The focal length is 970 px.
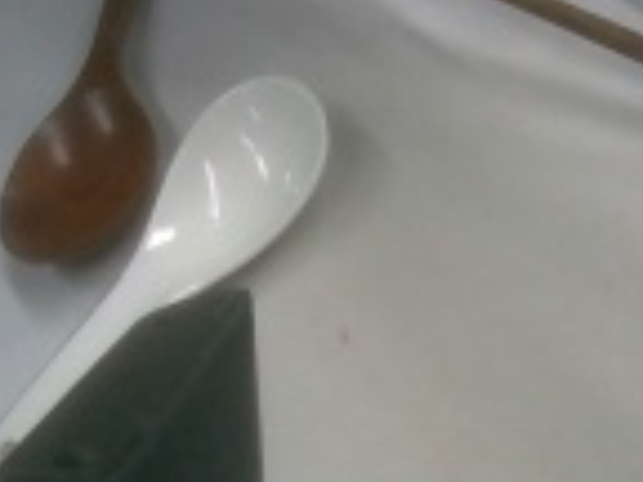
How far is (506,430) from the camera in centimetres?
21.4

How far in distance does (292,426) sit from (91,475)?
0.161m

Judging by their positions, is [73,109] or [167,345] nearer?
[167,345]

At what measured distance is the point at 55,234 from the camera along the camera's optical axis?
0.840ft

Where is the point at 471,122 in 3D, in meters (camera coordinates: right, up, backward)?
(0.043, 0.033, -0.273)

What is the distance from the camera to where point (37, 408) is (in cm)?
22.9

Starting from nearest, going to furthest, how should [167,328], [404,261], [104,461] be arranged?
[104,461] → [167,328] → [404,261]

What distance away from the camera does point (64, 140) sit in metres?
0.274

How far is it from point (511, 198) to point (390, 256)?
0.117 feet

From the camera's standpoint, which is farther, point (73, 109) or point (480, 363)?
point (73, 109)

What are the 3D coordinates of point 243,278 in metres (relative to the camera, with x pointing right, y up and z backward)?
(-0.019, -0.010, -0.256)

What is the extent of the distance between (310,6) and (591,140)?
0.106m

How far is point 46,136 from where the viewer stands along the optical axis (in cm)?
27.7

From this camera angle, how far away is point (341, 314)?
0.243 m

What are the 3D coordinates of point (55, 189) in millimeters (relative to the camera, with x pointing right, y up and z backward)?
(-67, 13, -264)

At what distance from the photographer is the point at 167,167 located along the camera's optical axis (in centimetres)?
28.6

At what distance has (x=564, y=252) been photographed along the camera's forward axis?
0.240 meters

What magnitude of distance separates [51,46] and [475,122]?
0.143m

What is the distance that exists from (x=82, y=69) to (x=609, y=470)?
0.639 feet

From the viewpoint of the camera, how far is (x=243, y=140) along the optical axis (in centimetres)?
26.4

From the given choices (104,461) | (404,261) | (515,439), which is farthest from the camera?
(404,261)

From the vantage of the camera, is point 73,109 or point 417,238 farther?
point 73,109
